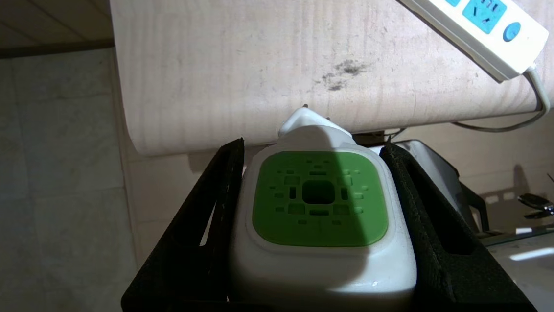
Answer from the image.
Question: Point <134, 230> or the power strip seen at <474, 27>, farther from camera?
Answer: point <134, 230>

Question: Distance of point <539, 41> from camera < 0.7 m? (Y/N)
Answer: Y

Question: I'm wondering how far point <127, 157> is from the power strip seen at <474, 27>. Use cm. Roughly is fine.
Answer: 109

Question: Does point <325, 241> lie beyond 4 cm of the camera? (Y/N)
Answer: Y

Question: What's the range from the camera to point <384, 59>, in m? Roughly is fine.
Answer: 0.33

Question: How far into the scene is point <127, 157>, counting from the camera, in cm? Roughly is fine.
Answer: 112

